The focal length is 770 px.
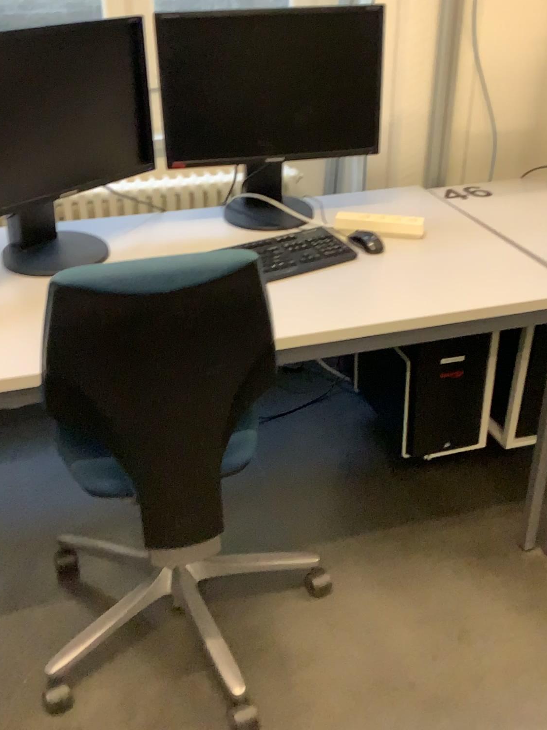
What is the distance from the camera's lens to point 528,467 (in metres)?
2.28

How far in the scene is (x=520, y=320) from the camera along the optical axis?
5.54ft

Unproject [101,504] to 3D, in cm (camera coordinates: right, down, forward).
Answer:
(-48, 38, 217)

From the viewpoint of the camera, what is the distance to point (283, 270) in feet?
5.77

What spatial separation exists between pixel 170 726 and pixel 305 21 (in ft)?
5.22

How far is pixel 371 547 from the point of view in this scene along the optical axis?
6.65 ft

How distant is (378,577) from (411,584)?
81 millimetres

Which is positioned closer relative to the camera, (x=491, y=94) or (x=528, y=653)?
(x=528, y=653)

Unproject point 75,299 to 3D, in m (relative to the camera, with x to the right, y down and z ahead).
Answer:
(-0.31, -0.10, 1.21)

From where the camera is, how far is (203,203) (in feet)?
7.62

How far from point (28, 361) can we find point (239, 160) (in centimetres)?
82

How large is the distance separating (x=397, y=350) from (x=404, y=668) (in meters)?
0.74

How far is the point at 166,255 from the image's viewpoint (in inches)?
50.6

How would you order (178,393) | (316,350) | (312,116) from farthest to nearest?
(312,116)
(316,350)
(178,393)

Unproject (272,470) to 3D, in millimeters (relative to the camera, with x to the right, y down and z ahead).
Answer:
(-2, 309, 2291)

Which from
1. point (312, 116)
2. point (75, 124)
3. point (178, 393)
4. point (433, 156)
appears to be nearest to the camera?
point (178, 393)

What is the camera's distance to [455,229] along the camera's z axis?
1.99 metres

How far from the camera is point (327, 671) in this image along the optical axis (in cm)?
171

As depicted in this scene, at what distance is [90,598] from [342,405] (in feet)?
3.52

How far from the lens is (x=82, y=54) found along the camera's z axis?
1.65m

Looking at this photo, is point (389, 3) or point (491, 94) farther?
point (491, 94)

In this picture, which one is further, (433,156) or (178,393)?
(433,156)

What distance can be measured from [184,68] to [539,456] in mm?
1262
